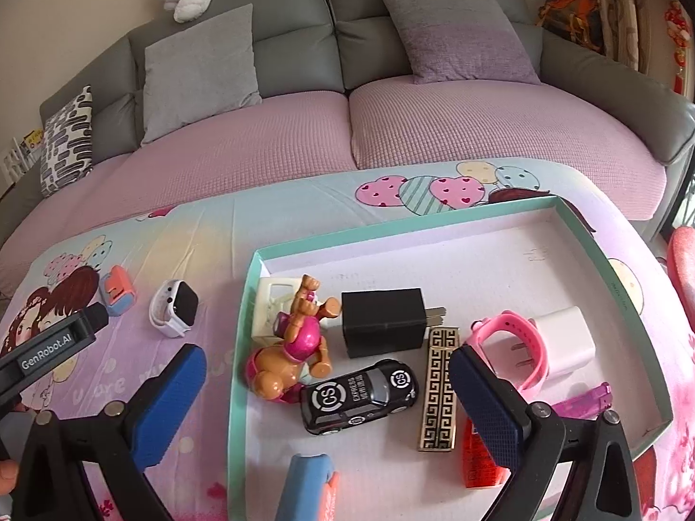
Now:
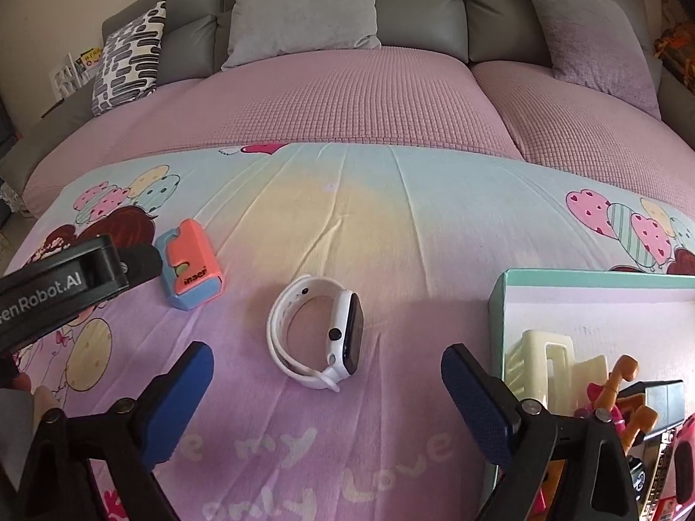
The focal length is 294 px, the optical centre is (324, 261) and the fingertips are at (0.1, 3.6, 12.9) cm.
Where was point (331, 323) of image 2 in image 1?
[170, 297]
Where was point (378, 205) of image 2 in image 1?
[215, 235]
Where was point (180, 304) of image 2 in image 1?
[112, 312]
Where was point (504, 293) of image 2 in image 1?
[258, 266]
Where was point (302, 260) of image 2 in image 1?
[172, 275]
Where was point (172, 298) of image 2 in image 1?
[108, 309]
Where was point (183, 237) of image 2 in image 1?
[112, 276]
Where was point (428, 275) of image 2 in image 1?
[234, 268]
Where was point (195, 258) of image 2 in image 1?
[118, 284]
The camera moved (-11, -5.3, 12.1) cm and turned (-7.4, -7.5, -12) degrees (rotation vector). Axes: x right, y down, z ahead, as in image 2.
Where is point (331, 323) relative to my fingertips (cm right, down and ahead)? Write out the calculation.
In image 1: (170, 297)
Lens distortion: too large to triangulate
Estimated depth: about 13.0 cm
Right of the camera = (x - centre x) * depth / focal length = (331 - 324) * 13.0 / 294 = 0.3 cm
Down from the camera = (y - centre y) * depth / focal length = (323 - 261) * 13.0 / 294 = 2.7 cm
From the fingertips = (right, down, depth) - fingertips = (0.3, 2.7, 13.0) - (0.1, 3.6, 12.9) = (0.2, -0.9, 0.1) cm
Would closing now pinch that exact spot? yes
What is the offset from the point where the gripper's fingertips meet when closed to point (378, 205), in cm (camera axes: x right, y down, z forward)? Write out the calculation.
In image 1: (215, 235)
Lens distortion: too large to triangulate
Estimated depth: about 20.7 cm
Right of the camera = (x - centre x) * depth / focal length = (378 - 324) * 20.7 / 294 = 3.8 cm
Down from the camera = (y - centre y) * depth / focal length = (205 - 261) * 20.7 / 294 = -3.9 cm
From the fingertips = (right, down, depth) - fingertips = (3.8, -3.9, 20.7) - (0.1, 3.6, 12.9) = (3.7, -7.5, 7.8) cm
Would closing now pinch that exact spot? no
